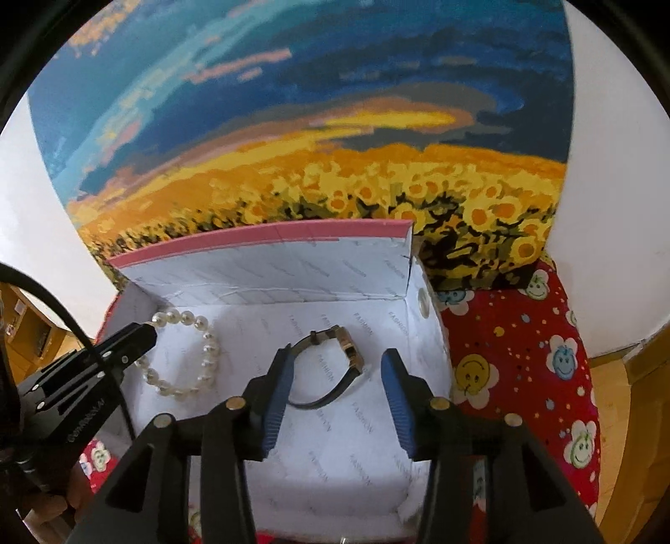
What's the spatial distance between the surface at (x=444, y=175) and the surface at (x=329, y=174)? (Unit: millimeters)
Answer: 70 millimeters.
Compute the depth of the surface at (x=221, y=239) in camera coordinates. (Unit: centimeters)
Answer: 15.8 centimeters.
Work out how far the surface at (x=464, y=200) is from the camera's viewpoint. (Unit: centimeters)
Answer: 14.3 centimeters.
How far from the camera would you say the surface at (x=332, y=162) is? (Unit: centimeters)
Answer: 13.8 centimeters.
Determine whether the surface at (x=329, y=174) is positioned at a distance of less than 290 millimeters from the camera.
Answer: Yes.
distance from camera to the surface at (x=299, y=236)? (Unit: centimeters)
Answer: 15.1 centimeters.
